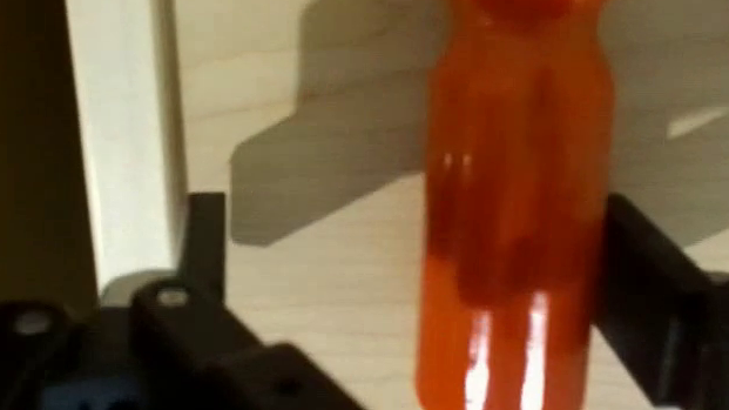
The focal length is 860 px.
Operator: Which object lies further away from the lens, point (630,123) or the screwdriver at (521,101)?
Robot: point (630,123)
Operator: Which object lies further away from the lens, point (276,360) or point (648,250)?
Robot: point (648,250)
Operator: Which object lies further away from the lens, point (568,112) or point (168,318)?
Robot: point (568,112)
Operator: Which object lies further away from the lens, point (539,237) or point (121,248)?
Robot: point (121,248)
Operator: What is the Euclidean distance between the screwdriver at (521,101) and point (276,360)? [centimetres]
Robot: 6.1 centimetres
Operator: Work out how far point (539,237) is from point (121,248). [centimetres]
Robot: 7.9 centimetres
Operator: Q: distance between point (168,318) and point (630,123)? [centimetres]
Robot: 9.2 centimetres
